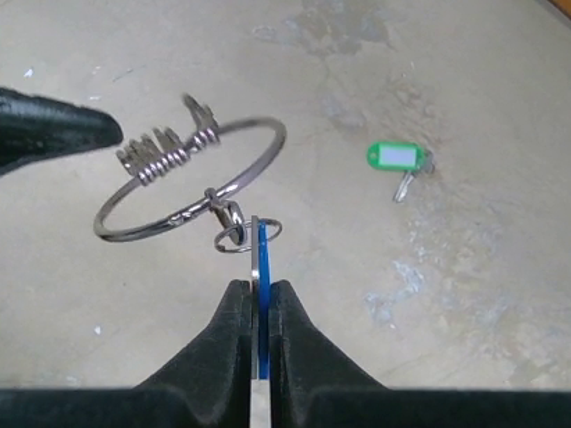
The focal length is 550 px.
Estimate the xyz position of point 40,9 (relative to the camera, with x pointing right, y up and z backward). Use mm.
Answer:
(-197, 165, -435)

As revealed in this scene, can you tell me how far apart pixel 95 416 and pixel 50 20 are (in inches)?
18.57

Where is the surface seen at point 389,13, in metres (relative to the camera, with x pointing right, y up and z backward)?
(0.089, 0.172, -0.477)

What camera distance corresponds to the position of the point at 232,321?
10.8 cm

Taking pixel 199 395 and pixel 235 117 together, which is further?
pixel 235 117

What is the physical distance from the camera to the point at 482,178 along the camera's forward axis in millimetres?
477

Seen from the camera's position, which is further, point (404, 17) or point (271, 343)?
point (404, 17)

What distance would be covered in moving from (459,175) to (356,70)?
12.6 cm

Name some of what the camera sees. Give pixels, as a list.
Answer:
- ring (188, 210)

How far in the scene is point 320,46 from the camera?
466 mm

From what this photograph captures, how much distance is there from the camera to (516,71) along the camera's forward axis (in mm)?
489

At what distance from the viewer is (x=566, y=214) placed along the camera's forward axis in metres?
0.485

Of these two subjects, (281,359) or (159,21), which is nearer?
(281,359)

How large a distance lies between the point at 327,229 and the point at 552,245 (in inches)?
7.90

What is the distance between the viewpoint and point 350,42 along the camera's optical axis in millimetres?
470

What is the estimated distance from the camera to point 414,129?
47.2 cm

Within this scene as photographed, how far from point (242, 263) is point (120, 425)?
1.351 ft

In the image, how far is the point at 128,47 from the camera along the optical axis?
0.443 metres
